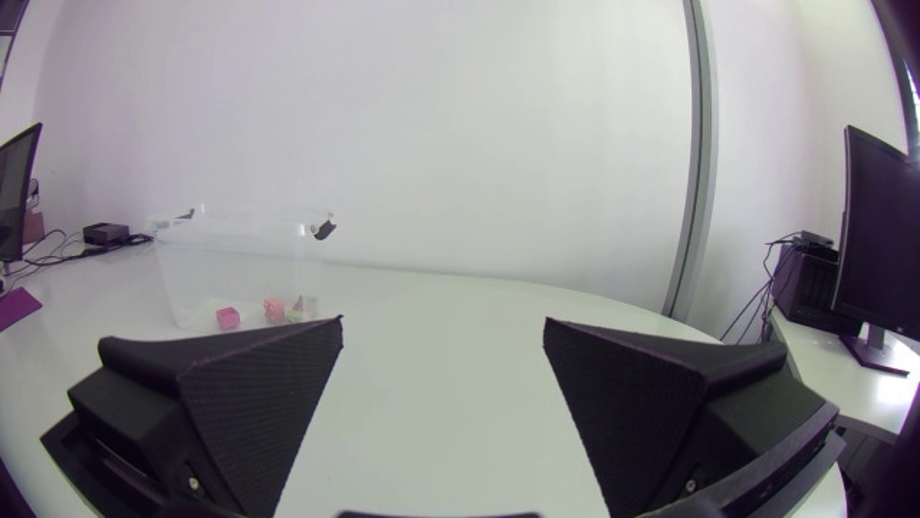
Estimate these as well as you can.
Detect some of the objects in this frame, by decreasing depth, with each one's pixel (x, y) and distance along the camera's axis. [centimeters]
small pink toy: [275, 312]; 39.4 cm
small pink toy: [227, 318]; 38.7 cm
clear plastic bin: [235, 269]; 36.3 cm

